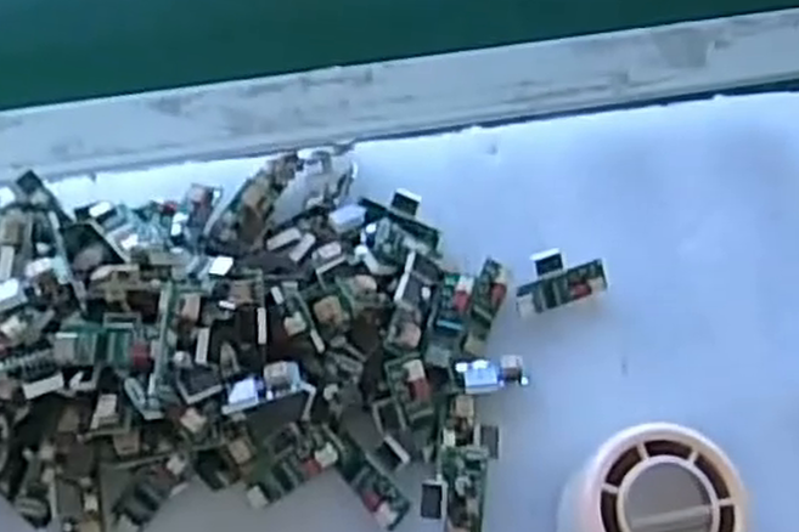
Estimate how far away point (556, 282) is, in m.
0.387
